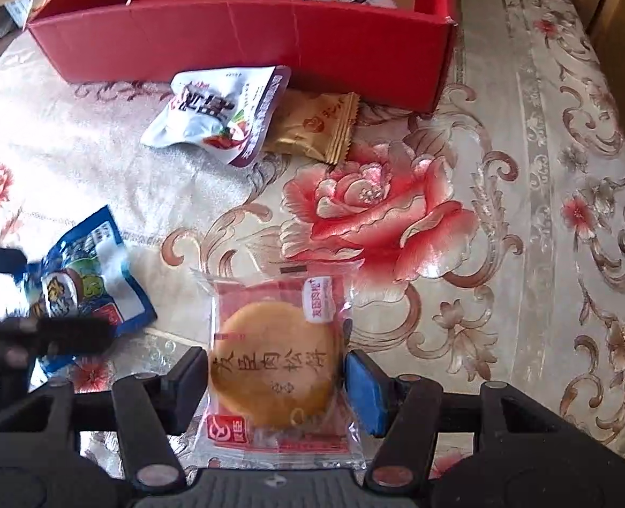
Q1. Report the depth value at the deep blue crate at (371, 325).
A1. Not found

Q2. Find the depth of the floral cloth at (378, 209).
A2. 199 millimeters

